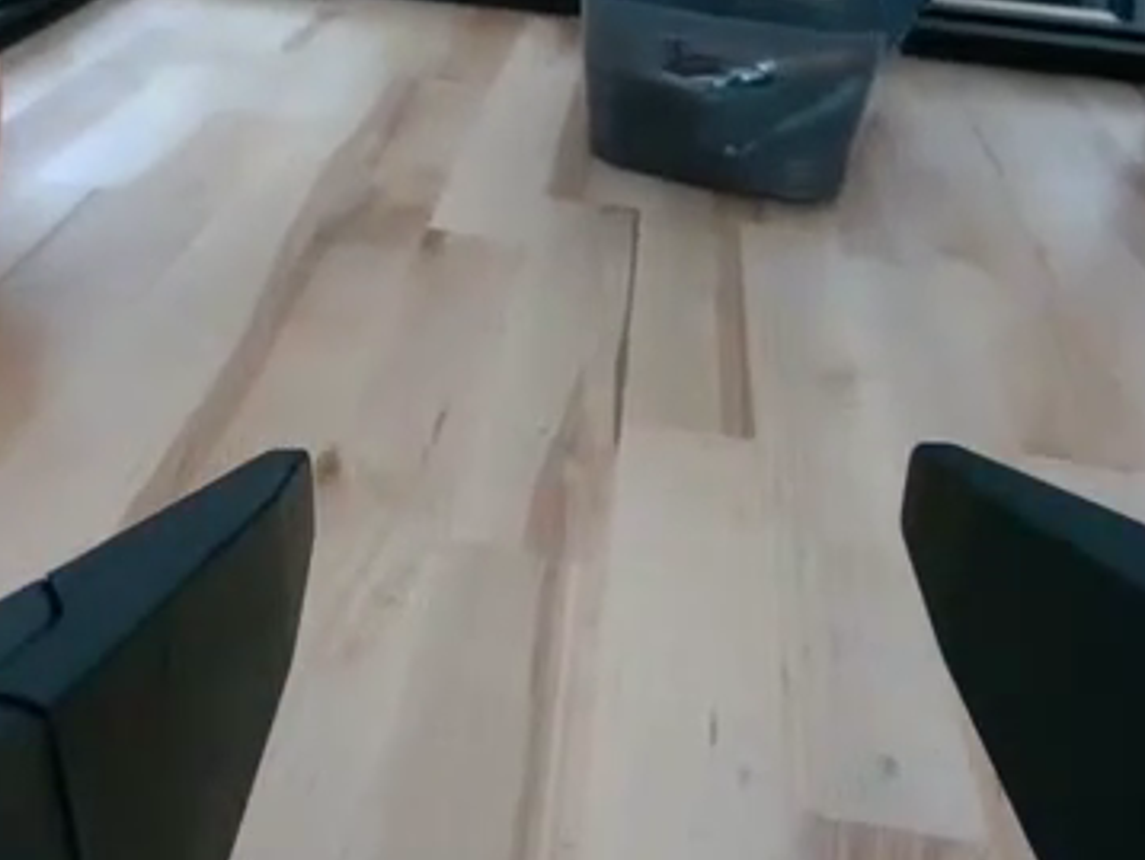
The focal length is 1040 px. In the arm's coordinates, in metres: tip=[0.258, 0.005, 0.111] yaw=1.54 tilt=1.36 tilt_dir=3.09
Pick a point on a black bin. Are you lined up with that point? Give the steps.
Black bin: at (727, 75)
Going straight down, the gripper lands: below the image
Error right in the image ≈ 0.086 m
Error up in the image ≈ 0.358 m
Image right, in the arm's axes = (cos(yaw), sin(yaw)) = (cos(1.54), sin(1.54)) = (0.031, 1.000)
Image up, in the arm's axes = (-sin(yaw), cos(yaw)) = (-1.000, 0.031)
Move = error right × image right + error up × image up = 0.086 × (0.031, 1.000) + 0.358 × (-1.000, 0.031) = (-0.355, 0.097) m
Target = tip + move = (0.258, 0.005) + (-0.355, 0.097) = (-0.097, 0.102) m
Length of the move = √((-0.355)² + 0.097²) = 0.368 m
Lined up (within 0.02 m)? 0.368 ≥ 0.02, so no
